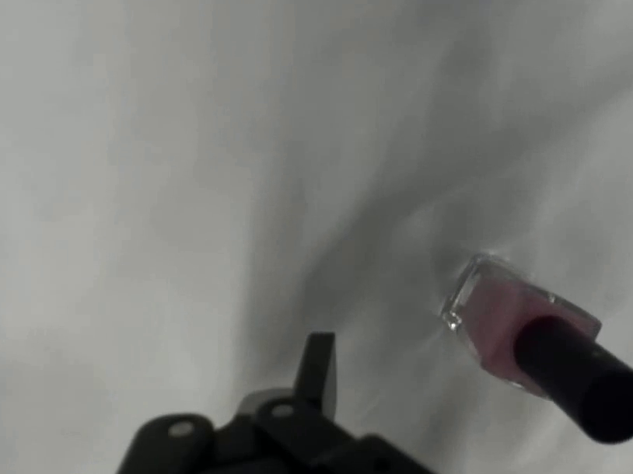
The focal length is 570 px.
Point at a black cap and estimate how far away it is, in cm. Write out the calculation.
Position in the image: (582, 380)
Endpoints: (557, 406), (607, 351)
Apparent size = √((607 - 557)² + (406 - 351)²) = 74 px
Real size ≈ 1.7 cm
Depth = focal length × real size / apparent size = 570 × 1.7 / 74 = 13.1 cm
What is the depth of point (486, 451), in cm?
21.0
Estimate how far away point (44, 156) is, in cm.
16.5
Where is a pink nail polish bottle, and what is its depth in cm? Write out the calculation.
Position in the image: (496, 322)
Endpoints: (487, 372), (539, 287)
Apparent size = √((539 - 487)² + (372 - 287)²) = 100 px
Real size ≈ 2.7 cm
Depth = focal length × real size / apparent size = 570 × 2.7 / 100 = 15.4 cm
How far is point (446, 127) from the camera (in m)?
0.180
